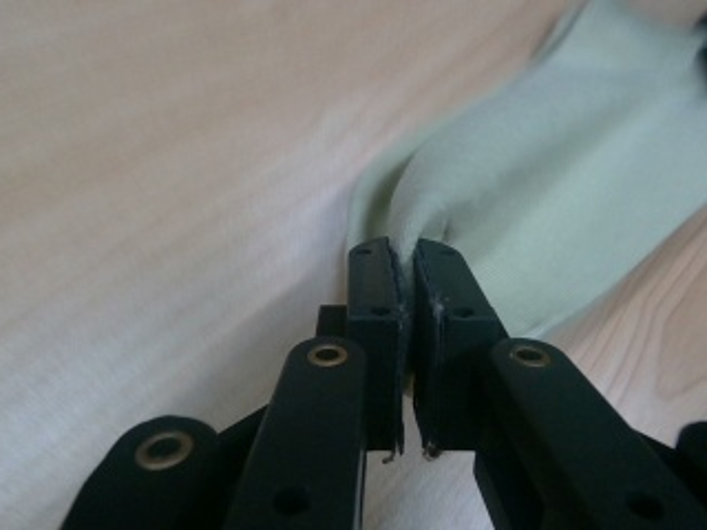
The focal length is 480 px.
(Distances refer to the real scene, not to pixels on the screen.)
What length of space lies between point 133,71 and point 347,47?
7.4cm

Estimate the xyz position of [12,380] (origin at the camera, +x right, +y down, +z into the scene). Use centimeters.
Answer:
(-7.7, 2.6, 10.8)

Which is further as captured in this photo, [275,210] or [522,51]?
[522,51]

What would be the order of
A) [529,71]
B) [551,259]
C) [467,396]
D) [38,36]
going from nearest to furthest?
[467,396] → [551,259] → [38,36] → [529,71]

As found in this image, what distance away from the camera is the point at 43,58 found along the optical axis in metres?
0.153

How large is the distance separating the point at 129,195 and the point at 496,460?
0.116 metres

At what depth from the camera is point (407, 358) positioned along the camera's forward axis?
0.293ft

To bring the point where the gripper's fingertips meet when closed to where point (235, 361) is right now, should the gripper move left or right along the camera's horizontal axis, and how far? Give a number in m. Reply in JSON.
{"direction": "left", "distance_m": 0.039}

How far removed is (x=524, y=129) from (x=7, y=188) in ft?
0.497

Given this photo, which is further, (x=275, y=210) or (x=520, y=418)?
(x=275, y=210)

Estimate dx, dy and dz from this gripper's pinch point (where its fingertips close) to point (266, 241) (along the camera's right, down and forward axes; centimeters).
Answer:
(-3.4, -1.4, 2.0)

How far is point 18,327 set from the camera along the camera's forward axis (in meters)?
0.114

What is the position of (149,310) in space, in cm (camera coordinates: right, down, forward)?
(-5.1, 1.1, 12.0)

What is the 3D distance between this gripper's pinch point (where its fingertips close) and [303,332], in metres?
0.027

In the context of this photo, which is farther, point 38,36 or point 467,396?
point 38,36

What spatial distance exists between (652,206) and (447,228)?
7.7 cm

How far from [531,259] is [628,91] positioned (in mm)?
90

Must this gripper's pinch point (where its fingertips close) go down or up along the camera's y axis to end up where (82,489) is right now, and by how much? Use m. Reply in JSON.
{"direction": "down", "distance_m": 0.017}

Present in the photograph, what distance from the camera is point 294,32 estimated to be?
6.89 inches

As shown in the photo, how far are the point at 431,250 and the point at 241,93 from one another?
0.094m

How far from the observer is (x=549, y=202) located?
143 millimetres

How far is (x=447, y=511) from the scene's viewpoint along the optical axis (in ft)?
0.357

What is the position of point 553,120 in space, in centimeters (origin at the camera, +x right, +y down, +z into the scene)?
(6.7, -4.8, 15.9)

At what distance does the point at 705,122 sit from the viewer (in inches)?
6.77

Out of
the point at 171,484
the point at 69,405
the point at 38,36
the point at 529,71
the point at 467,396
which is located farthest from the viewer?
the point at 529,71

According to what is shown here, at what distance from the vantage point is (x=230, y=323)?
12.2 centimetres

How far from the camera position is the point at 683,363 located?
0.442ft
